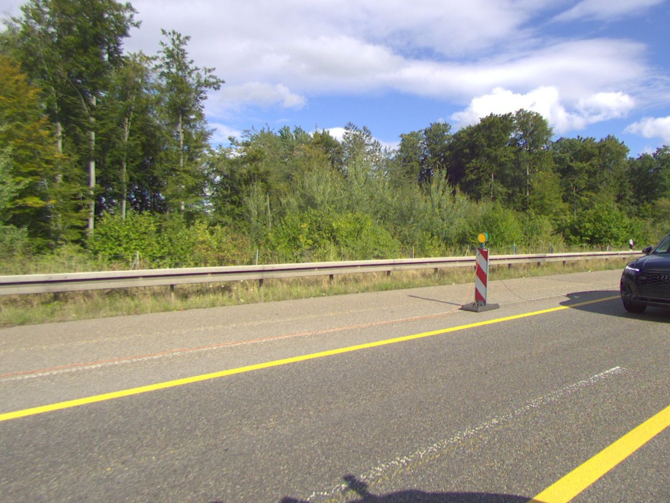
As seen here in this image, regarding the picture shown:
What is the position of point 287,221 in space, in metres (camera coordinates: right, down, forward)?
(-2.73, -1.71, 28.14)

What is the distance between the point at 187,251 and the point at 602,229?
31.9 metres

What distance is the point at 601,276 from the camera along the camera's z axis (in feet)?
51.8

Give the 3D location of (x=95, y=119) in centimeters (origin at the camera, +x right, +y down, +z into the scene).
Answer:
(-2285, -1220, 4737)

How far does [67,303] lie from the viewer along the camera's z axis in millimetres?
8793

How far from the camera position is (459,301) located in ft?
33.3

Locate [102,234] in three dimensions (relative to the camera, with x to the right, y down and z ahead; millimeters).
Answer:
(-9558, -685, 20544)

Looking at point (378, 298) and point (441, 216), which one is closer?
point (378, 298)

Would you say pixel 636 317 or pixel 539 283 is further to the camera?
pixel 539 283

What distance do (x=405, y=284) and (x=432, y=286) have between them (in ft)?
2.47

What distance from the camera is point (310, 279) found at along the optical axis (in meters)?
12.3

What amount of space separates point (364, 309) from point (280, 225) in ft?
64.7

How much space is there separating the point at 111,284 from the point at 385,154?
55.7m

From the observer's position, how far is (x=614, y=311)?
350 inches

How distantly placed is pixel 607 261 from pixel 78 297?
20.7 meters

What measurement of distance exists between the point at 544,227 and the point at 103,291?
37190mm

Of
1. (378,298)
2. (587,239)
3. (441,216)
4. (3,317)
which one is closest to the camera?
(3,317)

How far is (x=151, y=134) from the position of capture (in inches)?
2616

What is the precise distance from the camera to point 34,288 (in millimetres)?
8392

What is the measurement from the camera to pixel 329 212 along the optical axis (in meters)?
27.2

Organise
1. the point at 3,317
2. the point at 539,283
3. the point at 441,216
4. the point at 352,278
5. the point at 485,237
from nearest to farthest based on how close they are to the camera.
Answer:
the point at 3,317 < the point at 352,278 < the point at 539,283 < the point at 485,237 < the point at 441,216

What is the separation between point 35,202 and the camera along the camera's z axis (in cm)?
3748
